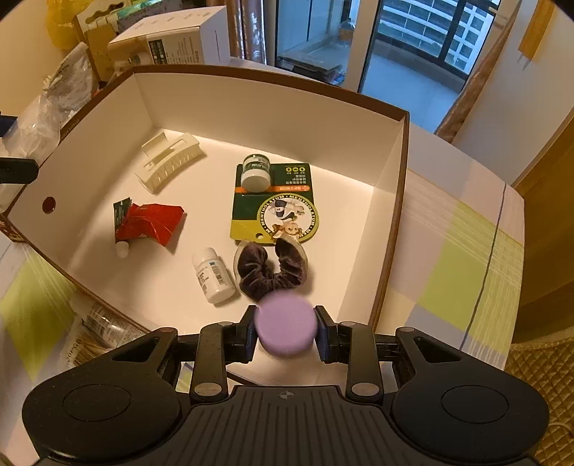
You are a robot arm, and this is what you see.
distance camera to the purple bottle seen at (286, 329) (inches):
4.3
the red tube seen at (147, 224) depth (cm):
26.0
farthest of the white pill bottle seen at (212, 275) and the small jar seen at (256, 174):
small jar
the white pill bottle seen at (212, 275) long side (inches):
2.1
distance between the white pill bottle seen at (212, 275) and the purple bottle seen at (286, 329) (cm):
14.7
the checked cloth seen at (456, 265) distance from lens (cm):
27.0
